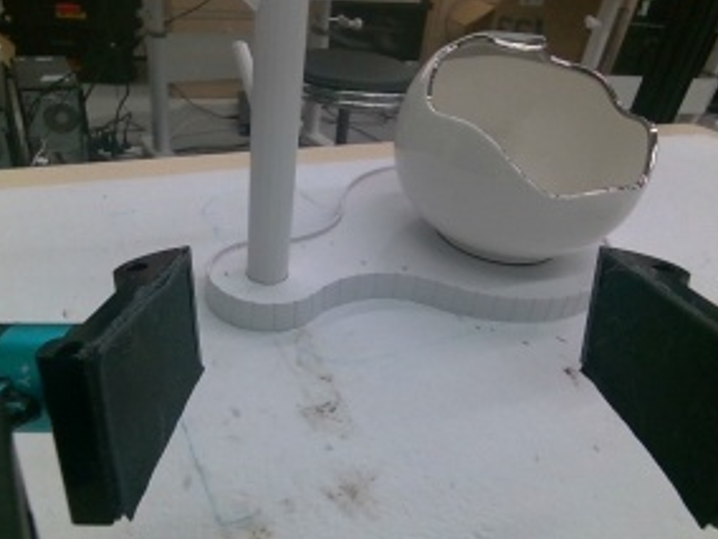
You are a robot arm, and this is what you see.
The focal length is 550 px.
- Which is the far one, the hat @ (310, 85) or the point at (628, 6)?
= hat not found
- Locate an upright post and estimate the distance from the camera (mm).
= (274, 125), 224 mm
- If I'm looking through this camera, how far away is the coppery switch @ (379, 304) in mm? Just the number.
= not in the image
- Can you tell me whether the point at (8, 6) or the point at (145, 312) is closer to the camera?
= point at (145, 312)
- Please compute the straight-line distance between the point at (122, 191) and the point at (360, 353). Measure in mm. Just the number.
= 199
